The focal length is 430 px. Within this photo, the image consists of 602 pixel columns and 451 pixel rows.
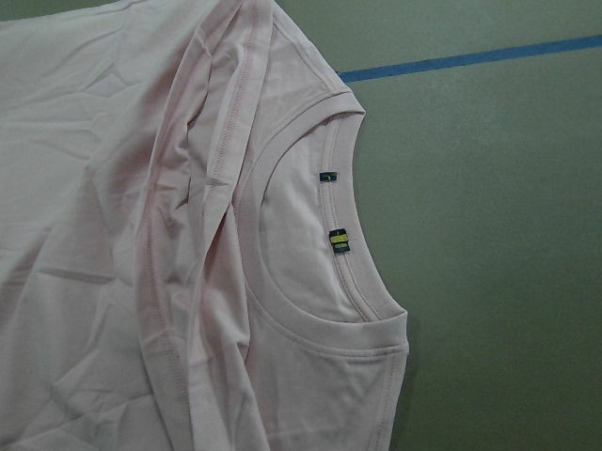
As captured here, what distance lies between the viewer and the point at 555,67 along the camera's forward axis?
1.044ft

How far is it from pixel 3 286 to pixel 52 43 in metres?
0.235

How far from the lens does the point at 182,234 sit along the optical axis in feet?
1.033

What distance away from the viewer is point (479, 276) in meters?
0.277

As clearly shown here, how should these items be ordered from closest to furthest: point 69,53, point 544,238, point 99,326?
point 544,238 → point 99,326 → point 69,53

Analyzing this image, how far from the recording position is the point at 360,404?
0.262m

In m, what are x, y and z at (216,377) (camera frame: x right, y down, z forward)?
(-0.054, 0.097, 0.274)

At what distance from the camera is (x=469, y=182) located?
0.982 ft

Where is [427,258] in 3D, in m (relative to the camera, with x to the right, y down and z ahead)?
(0.082, 0.023, 0.286)

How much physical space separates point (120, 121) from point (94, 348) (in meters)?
0.171

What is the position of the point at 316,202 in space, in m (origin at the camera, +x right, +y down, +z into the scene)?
(0.010, -0.016, 0.312)

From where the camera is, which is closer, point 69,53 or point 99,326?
point 99,326

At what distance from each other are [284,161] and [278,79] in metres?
0.076

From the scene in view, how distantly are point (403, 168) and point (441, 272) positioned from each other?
0.079 m

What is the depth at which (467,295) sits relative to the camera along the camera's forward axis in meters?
0.274

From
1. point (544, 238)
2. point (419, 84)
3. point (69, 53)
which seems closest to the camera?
point (544, 238)

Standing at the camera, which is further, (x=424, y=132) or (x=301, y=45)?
(x=301, y=45)

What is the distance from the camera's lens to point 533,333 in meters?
0.261

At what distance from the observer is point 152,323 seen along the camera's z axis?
292 millimetres

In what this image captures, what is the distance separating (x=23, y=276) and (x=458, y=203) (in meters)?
0.322

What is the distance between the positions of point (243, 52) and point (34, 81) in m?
0.200

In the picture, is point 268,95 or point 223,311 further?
point 268,95

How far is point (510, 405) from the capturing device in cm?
25.0
